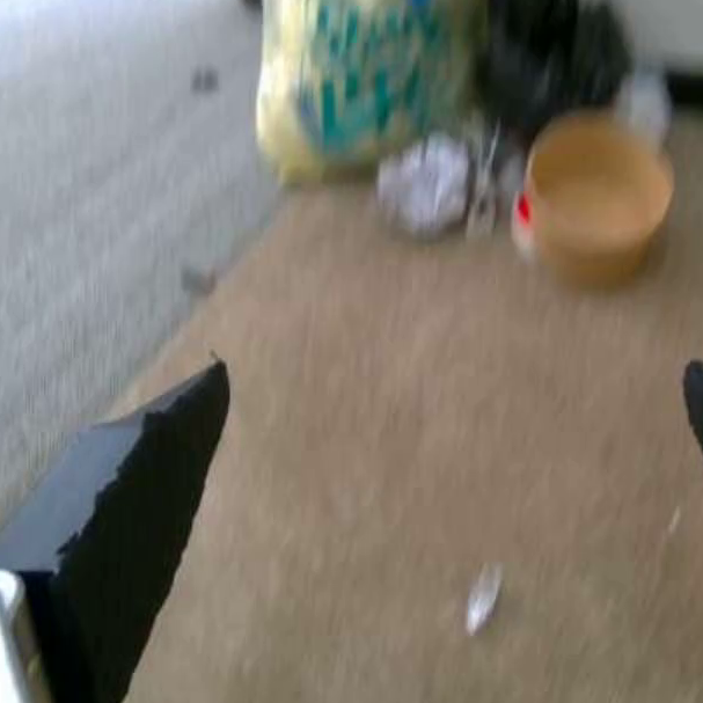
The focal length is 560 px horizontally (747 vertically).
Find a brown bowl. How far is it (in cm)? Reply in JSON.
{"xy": [599, 196], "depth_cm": 59.0}
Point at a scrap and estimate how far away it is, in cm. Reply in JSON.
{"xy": [484, 599], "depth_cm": 38.2}
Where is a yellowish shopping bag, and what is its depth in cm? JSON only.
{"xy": [365, 67], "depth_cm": 66.0}
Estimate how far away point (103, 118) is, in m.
0.968
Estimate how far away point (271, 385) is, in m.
0.532
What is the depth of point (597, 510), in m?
0.415
